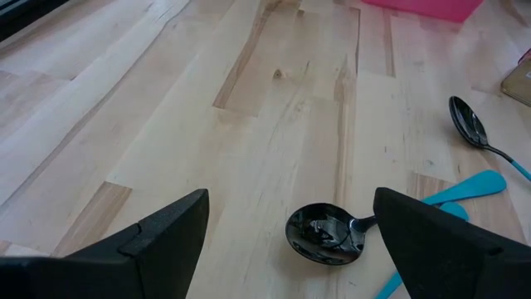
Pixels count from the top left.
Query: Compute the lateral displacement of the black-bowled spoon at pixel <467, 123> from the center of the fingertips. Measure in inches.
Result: About 6.8 in to the right.
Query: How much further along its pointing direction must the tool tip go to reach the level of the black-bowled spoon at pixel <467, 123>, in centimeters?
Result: Around 14.3 cm to go.
